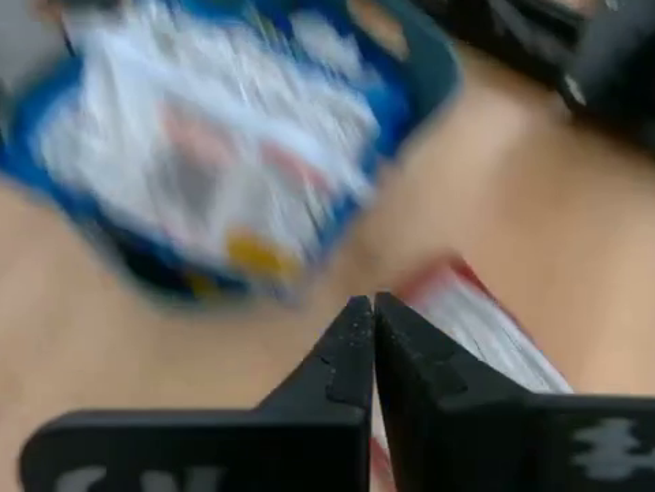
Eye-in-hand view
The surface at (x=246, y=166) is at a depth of 183 mm.
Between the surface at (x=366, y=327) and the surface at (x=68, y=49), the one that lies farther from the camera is the surface at (x=68, y=49).
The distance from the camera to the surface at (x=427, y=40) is 248 mm.
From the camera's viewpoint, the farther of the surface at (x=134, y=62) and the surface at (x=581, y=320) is the surface at (x=581, y=320).
